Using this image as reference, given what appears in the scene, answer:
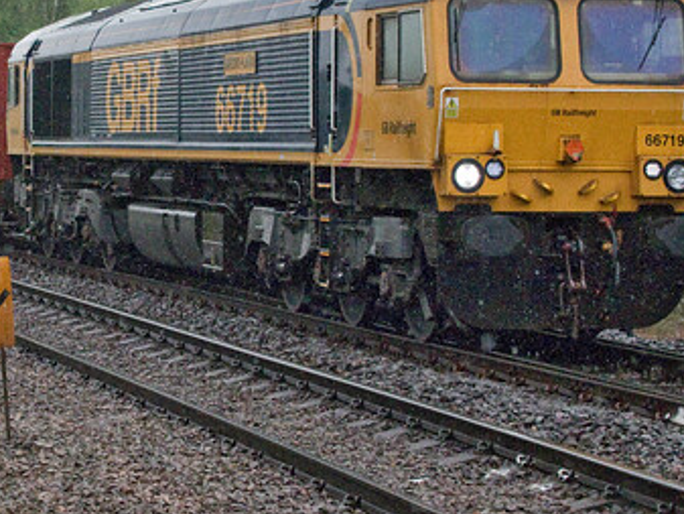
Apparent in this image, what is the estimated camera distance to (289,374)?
1134 centimetres

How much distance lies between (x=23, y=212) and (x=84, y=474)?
1396 centimetres

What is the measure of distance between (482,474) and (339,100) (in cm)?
502

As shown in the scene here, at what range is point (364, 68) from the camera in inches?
487

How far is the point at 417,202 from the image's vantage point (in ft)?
39.4

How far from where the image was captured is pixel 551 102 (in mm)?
11795

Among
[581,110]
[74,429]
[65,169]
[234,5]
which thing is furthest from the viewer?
[65,169]

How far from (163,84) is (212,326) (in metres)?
3.54

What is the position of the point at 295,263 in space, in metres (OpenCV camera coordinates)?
(-0.47, 0.06, 14.36)

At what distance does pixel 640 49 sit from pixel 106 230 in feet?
28.3

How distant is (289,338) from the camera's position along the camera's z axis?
13454 mm

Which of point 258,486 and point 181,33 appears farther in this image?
point 181,33

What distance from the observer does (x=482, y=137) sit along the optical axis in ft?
37.7

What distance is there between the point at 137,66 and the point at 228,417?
8142mm

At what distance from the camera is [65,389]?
1141cm

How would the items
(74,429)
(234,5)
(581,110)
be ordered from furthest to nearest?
(234,5) → (581,110) → (74,429)

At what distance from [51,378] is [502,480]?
4656 millimetres

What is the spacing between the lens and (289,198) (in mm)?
14152

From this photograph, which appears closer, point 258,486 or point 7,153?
point 258,486

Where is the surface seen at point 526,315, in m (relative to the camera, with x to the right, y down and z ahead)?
(1.47, 0.46, 11.94)

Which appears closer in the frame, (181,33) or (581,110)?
(581,110)

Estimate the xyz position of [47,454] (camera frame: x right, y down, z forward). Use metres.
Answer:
(-1.92, 1.29, 9.32)

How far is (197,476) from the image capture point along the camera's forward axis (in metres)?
8.63
